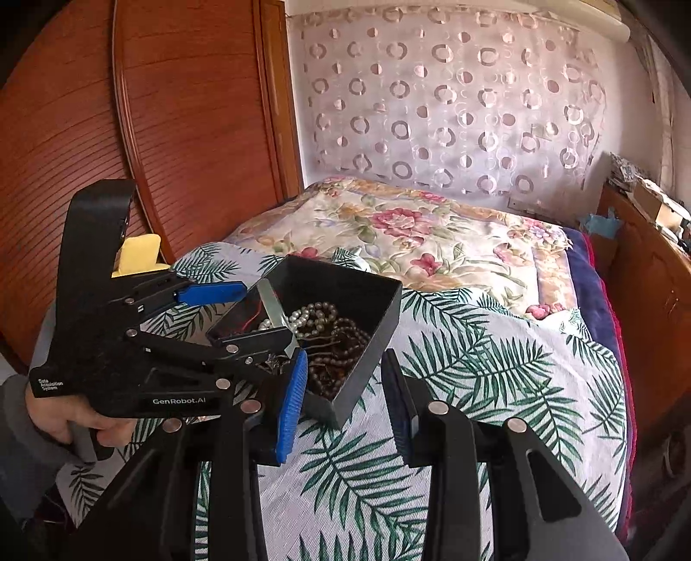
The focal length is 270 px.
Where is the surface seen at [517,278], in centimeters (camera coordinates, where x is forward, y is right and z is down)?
(73.2, 56.4, -4.2)

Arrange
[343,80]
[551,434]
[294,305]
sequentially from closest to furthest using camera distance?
[551,434] < [294,305] < [343,80]

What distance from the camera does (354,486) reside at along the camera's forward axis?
15.4 centimetres

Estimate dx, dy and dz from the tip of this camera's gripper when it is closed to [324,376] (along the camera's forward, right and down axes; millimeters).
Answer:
(97, -18, 39)

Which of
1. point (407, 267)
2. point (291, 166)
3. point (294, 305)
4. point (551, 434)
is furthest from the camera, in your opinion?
point (291, 166)

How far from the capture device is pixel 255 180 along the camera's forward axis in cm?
114.4

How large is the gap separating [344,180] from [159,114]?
99.4 cm

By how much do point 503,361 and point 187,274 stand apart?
17.70 inches

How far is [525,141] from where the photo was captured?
1278 millimetres

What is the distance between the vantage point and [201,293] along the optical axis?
0.193m

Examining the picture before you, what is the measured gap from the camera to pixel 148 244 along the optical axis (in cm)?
53.6

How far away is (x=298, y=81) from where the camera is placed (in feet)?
5.488

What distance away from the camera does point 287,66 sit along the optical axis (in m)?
1.543

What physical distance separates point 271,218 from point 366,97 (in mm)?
1357

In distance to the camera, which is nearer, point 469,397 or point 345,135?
point 469,397

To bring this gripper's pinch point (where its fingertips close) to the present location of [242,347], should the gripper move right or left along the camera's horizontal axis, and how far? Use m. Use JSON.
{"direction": "left", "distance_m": 0.060}

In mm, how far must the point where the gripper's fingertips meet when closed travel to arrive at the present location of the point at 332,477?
105

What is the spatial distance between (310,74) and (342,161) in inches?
32.54

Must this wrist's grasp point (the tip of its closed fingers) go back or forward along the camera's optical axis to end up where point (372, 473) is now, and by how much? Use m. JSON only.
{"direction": "forward", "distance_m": 0.031}

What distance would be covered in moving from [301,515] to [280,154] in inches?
55.93

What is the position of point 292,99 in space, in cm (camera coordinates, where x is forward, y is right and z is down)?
(176.1, -42.8, -159.9)

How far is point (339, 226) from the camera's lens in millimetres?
1039

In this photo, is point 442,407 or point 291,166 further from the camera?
point 291,166

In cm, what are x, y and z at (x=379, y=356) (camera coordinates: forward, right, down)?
(22.5, 3.1, 5.7)

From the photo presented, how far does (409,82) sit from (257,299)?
193.6 centimetres

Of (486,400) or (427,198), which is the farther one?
(427,198)

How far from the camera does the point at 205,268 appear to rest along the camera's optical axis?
0.387 metres
